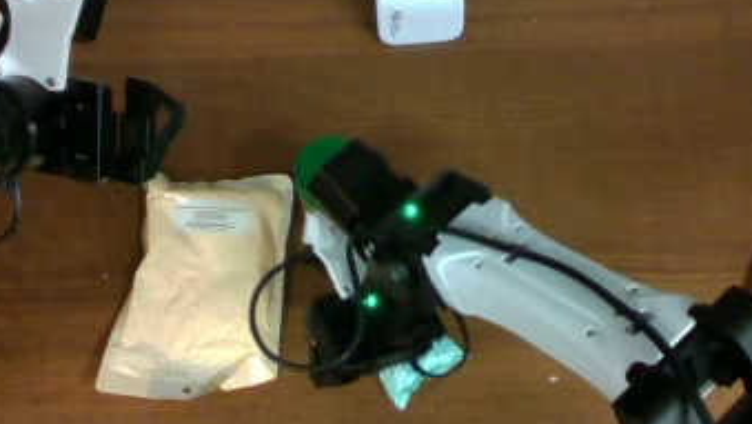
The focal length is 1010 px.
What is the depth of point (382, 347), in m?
0.777
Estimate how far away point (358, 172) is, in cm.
70.8
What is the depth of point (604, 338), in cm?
51.8
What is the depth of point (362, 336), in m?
0.775
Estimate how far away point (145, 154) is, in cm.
64.9
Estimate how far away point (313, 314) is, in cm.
77.7
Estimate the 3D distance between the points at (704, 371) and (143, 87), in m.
0.383
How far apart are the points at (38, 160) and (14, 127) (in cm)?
3.9
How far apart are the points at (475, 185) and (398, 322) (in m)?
0.156
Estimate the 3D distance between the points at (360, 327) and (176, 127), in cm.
20.2
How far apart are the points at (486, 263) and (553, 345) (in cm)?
6.1
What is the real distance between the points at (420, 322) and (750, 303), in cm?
30.8
